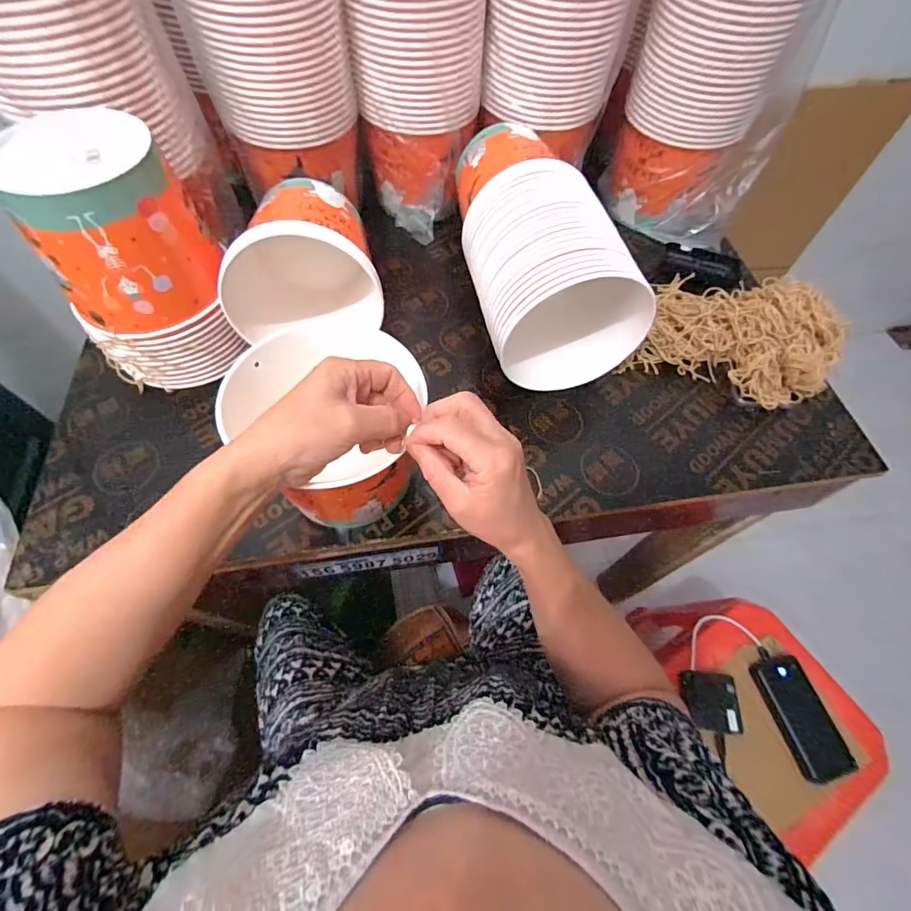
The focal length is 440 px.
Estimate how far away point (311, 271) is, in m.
0.439
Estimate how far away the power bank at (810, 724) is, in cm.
66.2
